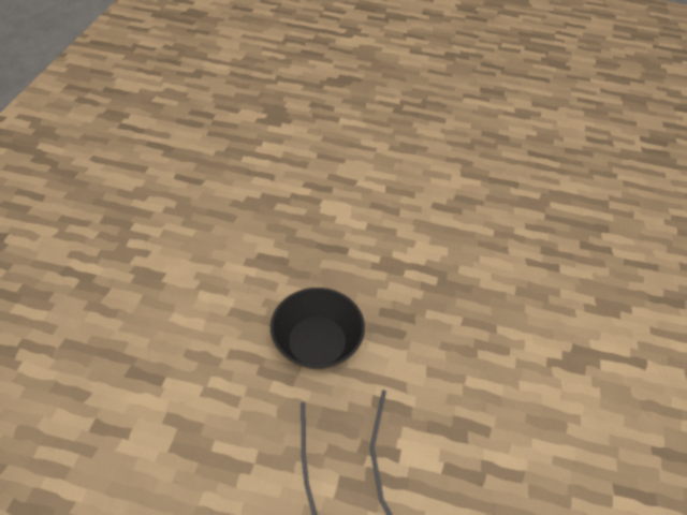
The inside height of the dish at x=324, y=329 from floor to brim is 20 mm.
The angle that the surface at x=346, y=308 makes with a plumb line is 27 deg.
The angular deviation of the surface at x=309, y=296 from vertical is 26 deg.
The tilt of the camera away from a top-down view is 39 deg.
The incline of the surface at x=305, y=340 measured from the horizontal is 0 deg.
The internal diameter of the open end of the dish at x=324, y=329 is 61 mm.
